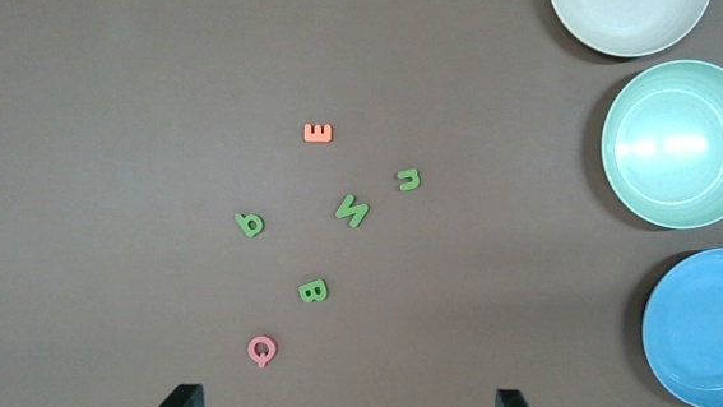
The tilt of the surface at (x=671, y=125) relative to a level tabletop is 1°.
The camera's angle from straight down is 2°.
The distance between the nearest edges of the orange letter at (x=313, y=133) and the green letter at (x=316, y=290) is 16.6 cm.
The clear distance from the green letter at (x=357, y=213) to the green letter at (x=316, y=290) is 7.5 cm.
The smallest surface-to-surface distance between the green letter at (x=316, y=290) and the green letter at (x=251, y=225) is 8.3 cm.
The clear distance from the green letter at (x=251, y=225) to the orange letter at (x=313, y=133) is 10.7 cm.
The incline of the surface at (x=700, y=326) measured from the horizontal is 1°.
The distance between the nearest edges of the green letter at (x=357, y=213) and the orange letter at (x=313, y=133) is 6.7 cm.
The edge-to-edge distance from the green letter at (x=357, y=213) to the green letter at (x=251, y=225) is 8.8 cm.
